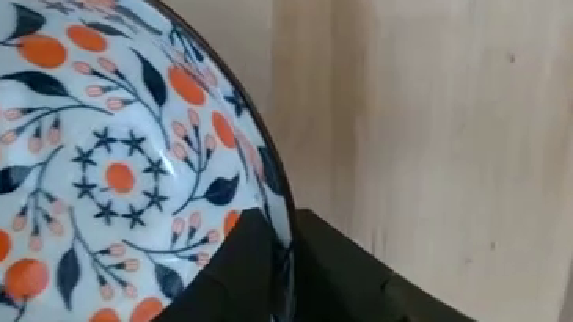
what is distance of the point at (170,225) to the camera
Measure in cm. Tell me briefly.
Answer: 15.5cm.
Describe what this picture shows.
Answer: A round white dish with a dark rim, decorated with orange dots, dark leaves and small pinkish buds, fills the left side of the view. Black gripper parts reach in from the bottom and overlap the edge of the dish. The rest of the view is a light, wood-look surface.
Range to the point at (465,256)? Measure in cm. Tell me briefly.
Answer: Roughly 16.2cm from the viewpoint.
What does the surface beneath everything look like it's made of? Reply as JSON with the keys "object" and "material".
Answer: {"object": "surface", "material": "wood or a wood-look finish"}
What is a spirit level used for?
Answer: A spirit level is used to check whether a surface is perfectly horizontal or vertical.
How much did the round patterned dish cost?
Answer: The photo gives no sign of what the dish cost, so I can't tell.
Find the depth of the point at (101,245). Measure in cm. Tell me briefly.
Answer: About 15.7cm from the camera.
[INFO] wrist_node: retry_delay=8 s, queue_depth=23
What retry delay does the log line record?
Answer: The log line records a retry delay of 8 s.
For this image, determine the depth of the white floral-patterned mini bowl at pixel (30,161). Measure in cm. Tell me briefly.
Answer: Around 14.9cm.
